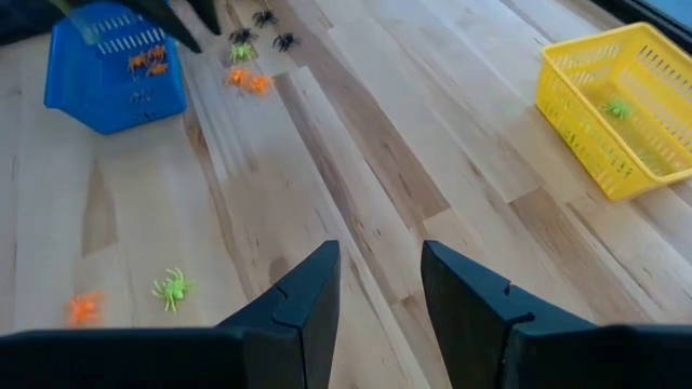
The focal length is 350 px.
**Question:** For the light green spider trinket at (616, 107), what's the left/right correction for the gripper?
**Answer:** Right 24.8 cm.

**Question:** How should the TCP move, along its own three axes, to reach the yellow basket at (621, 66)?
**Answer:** Right 25.4 cm, up 5.4 cm, forward 27.2 cm.

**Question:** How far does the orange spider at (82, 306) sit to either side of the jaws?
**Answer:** Left 22.2 cm.

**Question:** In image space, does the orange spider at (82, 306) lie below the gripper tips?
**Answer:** Yes.

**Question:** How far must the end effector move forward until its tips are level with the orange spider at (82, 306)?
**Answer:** Approx. 12.7 cm.

